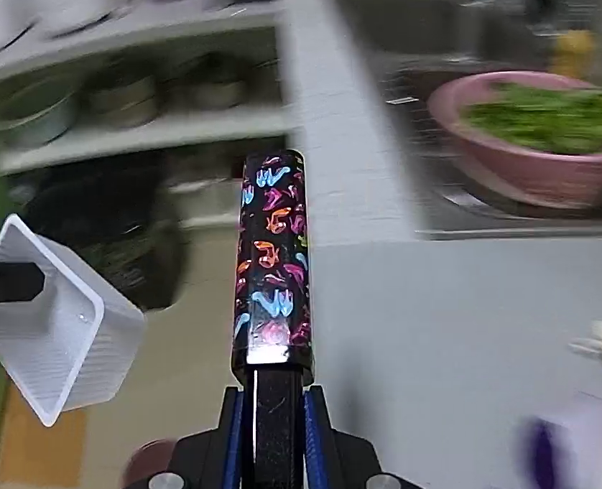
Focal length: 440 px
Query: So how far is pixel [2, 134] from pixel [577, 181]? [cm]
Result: 145.8 cm.
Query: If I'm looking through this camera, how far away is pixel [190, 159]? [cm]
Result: 141.1 cm.
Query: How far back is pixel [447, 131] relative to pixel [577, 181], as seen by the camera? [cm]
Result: 8.4 cm.
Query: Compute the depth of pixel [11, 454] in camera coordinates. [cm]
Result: 95.9 cm.
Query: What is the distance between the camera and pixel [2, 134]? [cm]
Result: 114.3 cm.
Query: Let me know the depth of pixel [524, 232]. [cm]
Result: 35.0 cm.
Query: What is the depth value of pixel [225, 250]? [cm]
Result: 144.5 cm.
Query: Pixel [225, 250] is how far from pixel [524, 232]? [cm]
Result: 118.1 cm.
